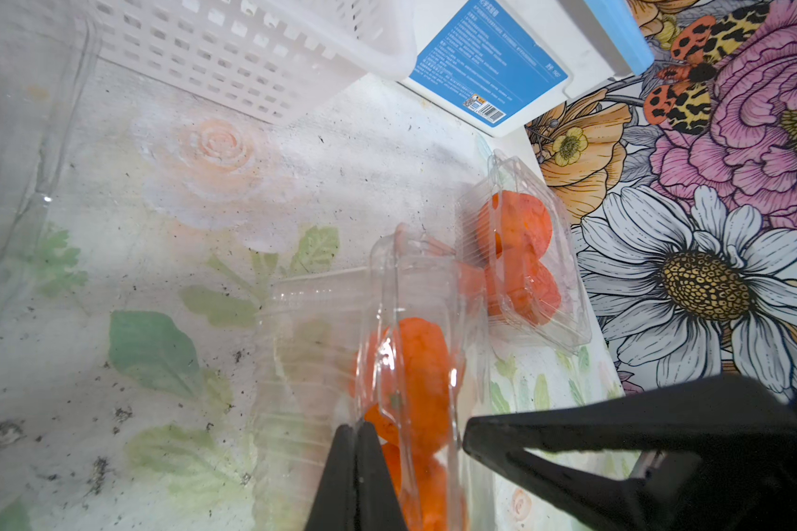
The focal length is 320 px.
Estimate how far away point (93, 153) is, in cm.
16.2
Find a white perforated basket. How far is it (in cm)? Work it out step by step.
Position in the image: (266, 54)
Endpoints: (104, 58), (415, 58)
Span in the image = 415 - 104 = 311 px
Real span ~ 17.4 cm
Distance = focal length * real span / span in the image = 320 * 17.4 / 311 = 17.9 cm
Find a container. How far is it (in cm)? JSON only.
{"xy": [514, 237], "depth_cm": 28.4}
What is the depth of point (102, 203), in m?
0.159
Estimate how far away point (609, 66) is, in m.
0.365
